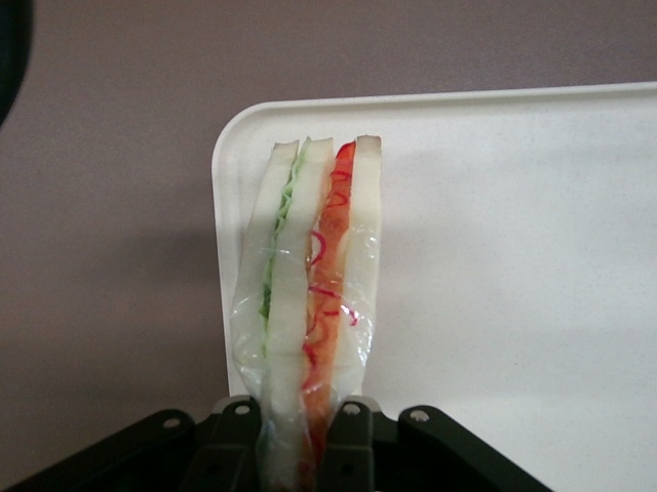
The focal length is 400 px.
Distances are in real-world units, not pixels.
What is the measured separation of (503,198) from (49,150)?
25.9cm

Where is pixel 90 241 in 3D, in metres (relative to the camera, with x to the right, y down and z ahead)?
(-0.145, -0.006, 0.239)

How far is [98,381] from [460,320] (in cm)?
22.9

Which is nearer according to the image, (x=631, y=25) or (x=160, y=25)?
(x=631, y=25)

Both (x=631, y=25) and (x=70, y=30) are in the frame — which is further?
(x=70, y=30)

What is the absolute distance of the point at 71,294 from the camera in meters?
0.247

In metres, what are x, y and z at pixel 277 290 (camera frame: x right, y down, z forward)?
(-0.017, 0.013, 0.129)

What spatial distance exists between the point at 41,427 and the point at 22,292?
3.67 inches

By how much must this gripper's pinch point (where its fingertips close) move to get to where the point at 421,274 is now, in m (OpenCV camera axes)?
(0.061, -0.040, 0.055)

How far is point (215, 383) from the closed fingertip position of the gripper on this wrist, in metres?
0.106

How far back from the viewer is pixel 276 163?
0.175 meters

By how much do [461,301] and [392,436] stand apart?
0.122 metres

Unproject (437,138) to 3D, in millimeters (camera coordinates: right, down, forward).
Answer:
(55, -59, 206)

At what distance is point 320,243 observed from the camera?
13.6cm

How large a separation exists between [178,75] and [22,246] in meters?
0.145

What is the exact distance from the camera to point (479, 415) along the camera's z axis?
22.7 centimetres

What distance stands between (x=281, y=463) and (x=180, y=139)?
0.596ft

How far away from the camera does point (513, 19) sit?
0.195 metres

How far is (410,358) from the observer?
0.226 meters

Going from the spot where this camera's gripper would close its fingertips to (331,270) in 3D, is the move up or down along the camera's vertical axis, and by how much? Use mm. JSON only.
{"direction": "up", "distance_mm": 46}

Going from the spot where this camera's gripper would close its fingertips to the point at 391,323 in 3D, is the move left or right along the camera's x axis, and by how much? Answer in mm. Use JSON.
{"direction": "right", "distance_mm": 46}

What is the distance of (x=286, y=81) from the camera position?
0.212m

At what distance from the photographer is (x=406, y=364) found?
22.7 centimetres

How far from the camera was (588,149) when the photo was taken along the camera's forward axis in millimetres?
200
